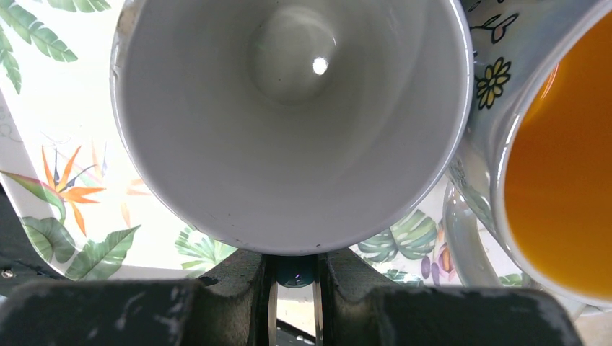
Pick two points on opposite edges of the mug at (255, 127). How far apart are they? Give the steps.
Actual size ≈ 8.6 cm
Edge pixels: (117, 127), (464, 127)
Size in the image = 464 - 117 = 347 px
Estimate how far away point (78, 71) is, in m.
0.188
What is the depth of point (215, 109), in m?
0.114
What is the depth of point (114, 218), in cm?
23.6
